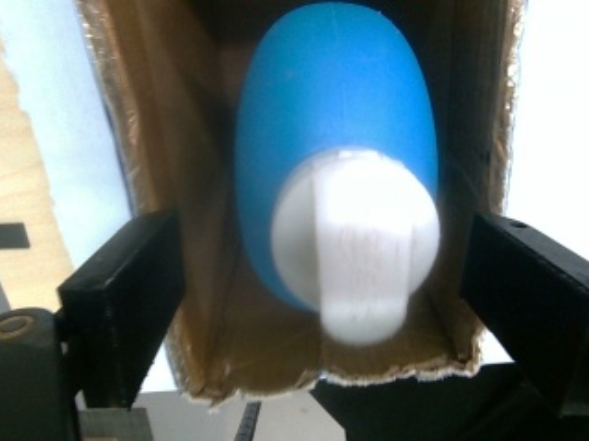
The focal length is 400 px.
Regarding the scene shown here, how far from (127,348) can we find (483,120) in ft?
0.33

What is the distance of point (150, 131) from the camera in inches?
4.48

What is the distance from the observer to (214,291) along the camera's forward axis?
6.22 inches

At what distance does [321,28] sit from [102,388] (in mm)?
81

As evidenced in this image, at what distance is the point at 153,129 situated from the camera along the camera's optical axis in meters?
0.12

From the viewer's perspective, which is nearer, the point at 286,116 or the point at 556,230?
the point at 286,116

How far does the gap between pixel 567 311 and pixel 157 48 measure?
0.424 ft

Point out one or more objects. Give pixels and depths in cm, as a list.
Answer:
- white cap (356, 241): 6.1 cm

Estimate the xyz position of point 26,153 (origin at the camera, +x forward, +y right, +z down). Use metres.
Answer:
(0.282, -0.194, -0.049)

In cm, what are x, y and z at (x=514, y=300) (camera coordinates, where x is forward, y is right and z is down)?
(8.0, 4.4, 1.6)

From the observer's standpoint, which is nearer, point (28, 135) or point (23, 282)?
point (28, 135)

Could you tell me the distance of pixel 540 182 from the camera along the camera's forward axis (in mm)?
274

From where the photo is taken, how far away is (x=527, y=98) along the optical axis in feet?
0.83

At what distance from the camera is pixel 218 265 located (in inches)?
6.65

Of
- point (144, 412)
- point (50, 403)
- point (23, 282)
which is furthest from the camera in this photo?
point (144, 412)

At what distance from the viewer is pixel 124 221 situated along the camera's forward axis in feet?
0.94

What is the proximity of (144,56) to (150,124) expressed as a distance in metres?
0.02

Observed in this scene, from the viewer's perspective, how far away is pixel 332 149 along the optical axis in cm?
6.7
